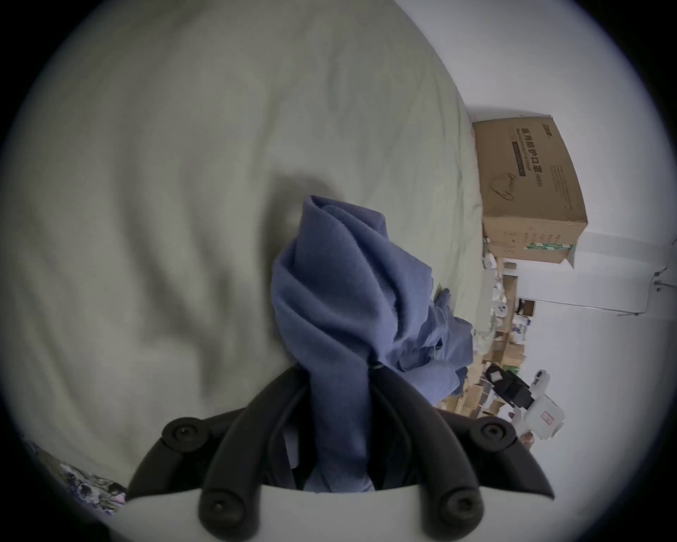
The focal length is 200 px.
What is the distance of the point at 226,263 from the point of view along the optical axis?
9.7cm

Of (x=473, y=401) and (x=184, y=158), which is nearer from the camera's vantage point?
(x=184, y=158)

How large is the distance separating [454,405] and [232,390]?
154.2 centimetres

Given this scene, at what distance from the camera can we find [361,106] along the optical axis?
148mm

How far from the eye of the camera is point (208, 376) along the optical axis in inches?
3.62

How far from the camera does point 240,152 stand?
0.298ft

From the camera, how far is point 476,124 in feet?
2.342

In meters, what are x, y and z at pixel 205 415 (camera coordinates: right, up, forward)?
(-0.086, -0.093, 0.089)

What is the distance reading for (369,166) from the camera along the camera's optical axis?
161 mm

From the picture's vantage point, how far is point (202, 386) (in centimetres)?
8.9

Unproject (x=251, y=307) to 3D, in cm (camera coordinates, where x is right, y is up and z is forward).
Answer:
(-5.1, -2.1, 10.9)

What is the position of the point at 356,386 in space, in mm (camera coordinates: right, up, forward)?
(7, -47, 74)

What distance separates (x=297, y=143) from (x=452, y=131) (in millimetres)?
478

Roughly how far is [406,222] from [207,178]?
193mm

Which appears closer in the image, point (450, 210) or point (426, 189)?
point (426, 189)

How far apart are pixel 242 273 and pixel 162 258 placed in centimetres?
4.5

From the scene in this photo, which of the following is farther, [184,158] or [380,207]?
[380,207]

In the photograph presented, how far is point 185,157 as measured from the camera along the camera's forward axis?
2.82 inches

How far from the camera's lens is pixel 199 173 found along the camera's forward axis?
0.079 m

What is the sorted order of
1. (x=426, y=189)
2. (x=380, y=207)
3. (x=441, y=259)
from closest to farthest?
(x=380, y=207)
(x=426, y=189)
(x=441, y=259)

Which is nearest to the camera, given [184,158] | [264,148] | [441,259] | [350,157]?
[184,158]

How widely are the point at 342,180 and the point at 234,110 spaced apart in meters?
0.092

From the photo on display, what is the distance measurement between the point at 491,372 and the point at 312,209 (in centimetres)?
42.6
